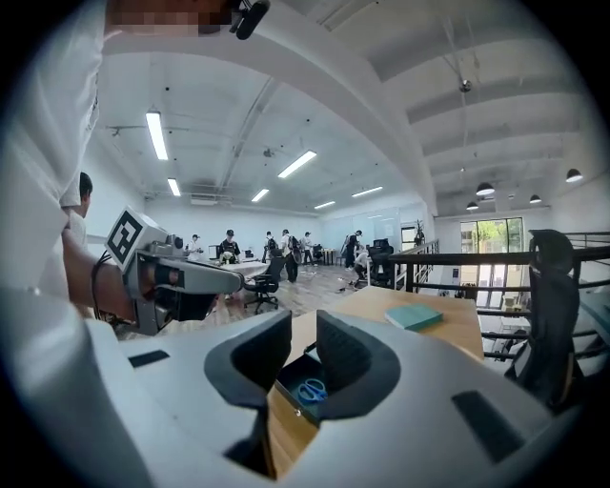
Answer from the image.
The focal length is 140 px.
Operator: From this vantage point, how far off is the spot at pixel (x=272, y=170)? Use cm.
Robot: About 410.9 cm from the camera.
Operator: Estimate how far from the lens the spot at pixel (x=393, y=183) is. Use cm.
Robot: It's about 463.4 cm away.
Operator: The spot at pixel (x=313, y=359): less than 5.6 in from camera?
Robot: nope
